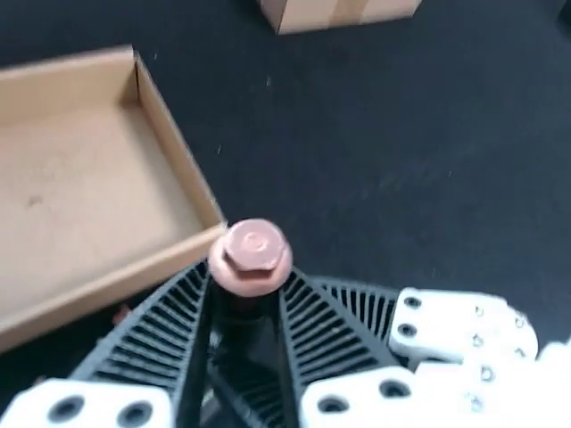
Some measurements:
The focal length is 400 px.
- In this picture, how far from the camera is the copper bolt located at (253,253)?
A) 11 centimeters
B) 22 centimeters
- A
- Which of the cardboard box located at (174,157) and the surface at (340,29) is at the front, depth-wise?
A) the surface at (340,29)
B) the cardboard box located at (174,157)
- B
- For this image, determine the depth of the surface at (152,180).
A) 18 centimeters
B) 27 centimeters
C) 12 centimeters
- B
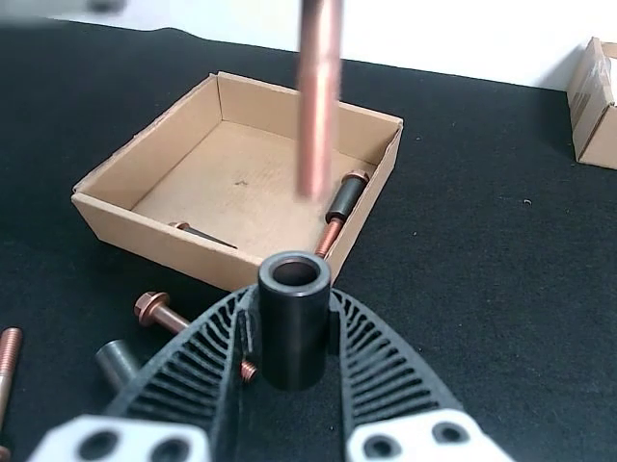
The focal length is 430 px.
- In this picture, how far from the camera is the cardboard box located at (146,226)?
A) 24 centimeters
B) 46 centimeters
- A
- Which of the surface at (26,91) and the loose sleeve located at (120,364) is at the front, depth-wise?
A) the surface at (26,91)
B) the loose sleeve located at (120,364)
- B
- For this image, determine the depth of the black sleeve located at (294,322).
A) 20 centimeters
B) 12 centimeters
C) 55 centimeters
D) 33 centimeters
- B
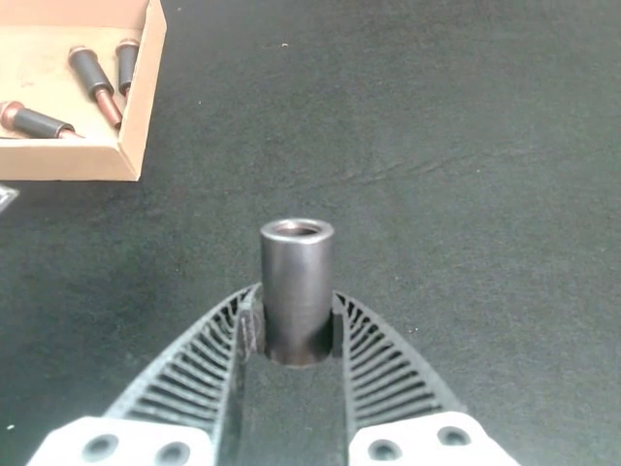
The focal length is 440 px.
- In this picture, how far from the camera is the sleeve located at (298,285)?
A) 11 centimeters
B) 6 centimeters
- A
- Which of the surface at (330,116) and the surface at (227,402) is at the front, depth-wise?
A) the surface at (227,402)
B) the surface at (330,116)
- A
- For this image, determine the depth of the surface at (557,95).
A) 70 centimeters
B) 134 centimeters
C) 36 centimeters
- C
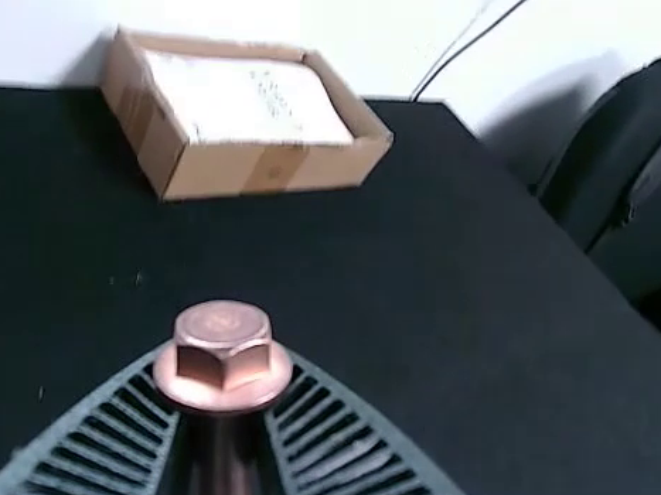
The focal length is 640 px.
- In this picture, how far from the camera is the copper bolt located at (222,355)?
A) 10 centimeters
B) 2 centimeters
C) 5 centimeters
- A
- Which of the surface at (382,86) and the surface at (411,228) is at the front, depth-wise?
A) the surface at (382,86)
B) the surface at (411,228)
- B
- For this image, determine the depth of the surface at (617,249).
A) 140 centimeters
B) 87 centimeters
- B
